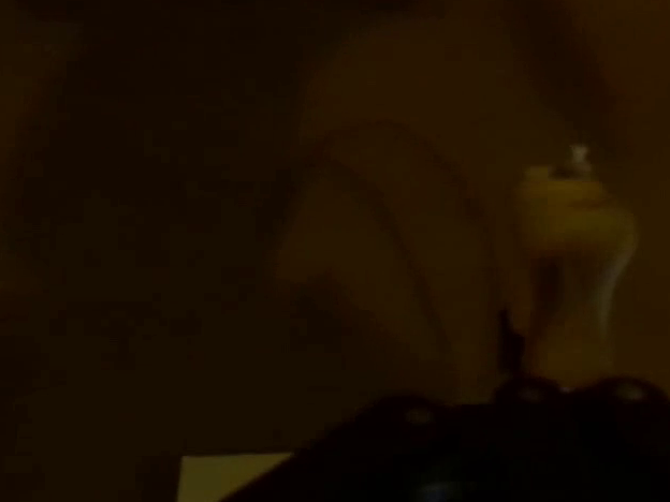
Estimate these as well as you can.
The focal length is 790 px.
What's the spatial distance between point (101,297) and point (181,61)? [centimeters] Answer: 18.8
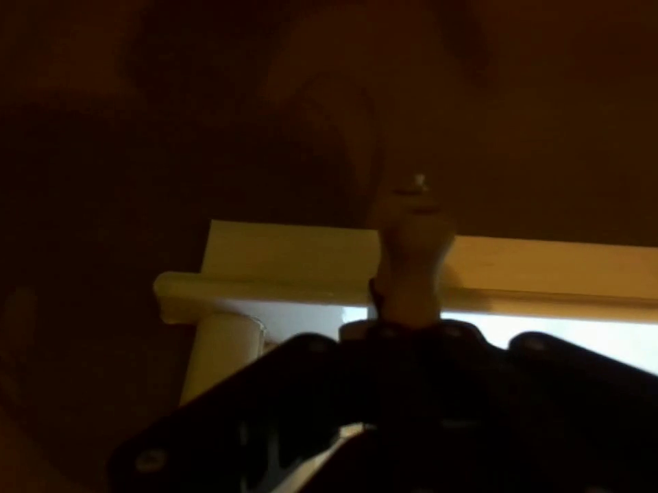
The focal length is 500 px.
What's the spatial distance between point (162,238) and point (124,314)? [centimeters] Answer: 6.4
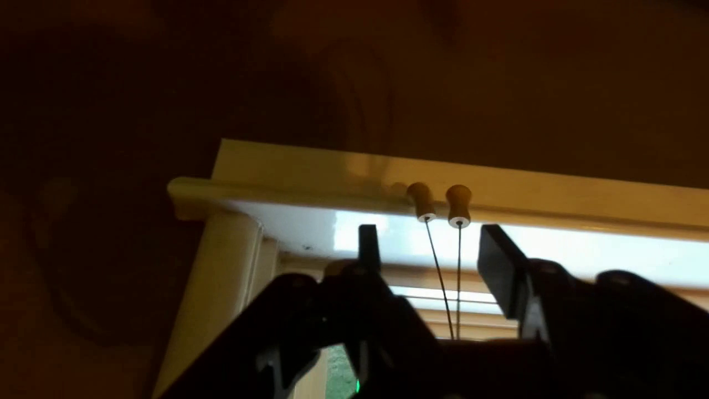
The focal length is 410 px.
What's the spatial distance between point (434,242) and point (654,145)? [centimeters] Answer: 30.2
